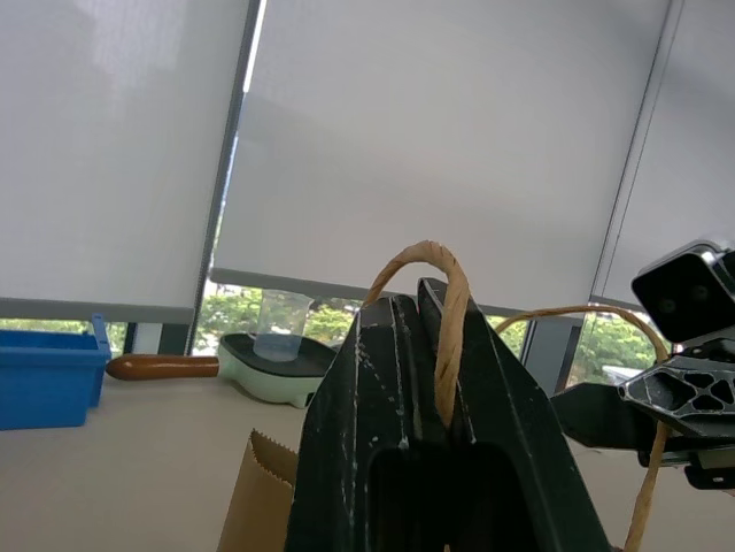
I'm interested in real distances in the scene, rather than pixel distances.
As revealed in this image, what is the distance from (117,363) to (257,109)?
0.46 metres

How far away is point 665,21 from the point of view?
120.2cm

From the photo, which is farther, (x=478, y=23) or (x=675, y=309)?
(x=478, y=23)

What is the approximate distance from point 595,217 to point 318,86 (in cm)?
87.7

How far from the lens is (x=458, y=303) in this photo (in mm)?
71

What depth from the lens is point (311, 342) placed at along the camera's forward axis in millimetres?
733

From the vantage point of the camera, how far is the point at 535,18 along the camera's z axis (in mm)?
1008

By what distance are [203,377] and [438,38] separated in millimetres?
769

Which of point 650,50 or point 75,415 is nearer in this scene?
point 75,415

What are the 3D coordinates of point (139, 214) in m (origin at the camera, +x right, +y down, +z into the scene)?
(-0.358, -0.087, 0.698)

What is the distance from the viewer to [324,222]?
876 mm

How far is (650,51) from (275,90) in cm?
104.4

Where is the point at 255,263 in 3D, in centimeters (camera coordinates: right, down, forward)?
(-20.8, -1.2, 82.1)

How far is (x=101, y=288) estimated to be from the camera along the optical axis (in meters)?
0.69

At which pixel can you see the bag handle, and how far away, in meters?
[451, 330], 0.067 meters

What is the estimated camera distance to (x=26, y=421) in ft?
1.32

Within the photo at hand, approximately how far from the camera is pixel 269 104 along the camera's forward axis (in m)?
0.77

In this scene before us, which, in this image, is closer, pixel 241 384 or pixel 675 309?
pixel 675 309
